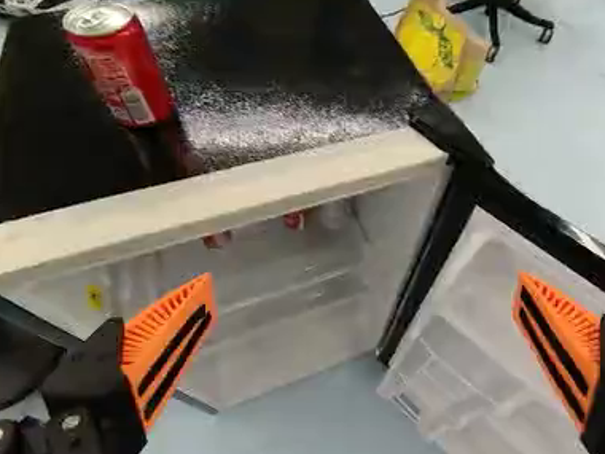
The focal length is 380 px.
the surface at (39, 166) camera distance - 39.0 centimetres
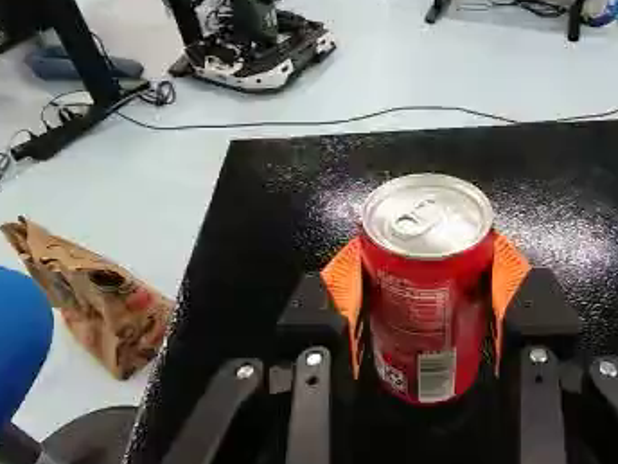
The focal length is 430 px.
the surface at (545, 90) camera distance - 181.4 centimetres
